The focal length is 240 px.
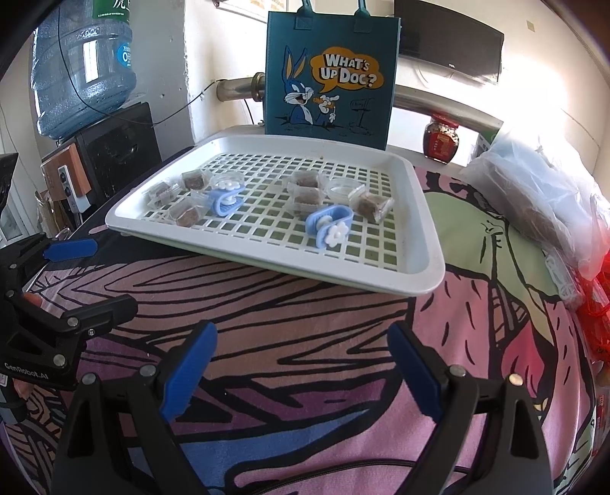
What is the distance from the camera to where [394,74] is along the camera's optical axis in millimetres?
297

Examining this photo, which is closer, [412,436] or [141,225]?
[412,436]

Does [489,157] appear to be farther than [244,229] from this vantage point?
Yes

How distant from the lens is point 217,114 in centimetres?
50.6

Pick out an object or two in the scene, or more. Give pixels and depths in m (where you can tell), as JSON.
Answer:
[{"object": "cartoon tote bag", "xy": [330, 76], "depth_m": 0.348}, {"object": "tray", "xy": [427, 274], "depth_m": 0.135}, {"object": "clear cup", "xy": [343, 189]}]

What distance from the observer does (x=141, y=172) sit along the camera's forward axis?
1.341 ft

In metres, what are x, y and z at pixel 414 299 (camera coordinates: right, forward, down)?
(0.086, 0.162, 0.033)

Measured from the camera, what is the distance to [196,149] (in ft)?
0.983

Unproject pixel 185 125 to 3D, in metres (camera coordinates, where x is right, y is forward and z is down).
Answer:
(-0.272, 0.434, -0.308)

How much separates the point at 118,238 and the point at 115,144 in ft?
0.918

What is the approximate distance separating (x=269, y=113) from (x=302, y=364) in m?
0.467

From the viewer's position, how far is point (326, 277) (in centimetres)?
13.5

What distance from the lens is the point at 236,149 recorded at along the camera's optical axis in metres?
0.342

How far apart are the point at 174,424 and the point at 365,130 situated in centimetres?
49.5

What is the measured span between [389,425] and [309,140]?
34.4 centimetres

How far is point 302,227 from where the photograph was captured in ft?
0.664

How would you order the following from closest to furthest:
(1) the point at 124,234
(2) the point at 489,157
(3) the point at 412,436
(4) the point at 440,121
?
1. (3) the point at 412,436
2. (1) the point at 124,234
3. (2) the point at 489,157
4. (4) the point at 440,121

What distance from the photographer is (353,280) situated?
13.1 cm
